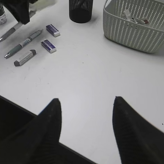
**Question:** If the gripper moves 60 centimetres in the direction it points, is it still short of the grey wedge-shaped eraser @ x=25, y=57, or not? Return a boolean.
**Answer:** false

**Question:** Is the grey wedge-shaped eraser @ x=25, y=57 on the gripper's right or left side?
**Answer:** left

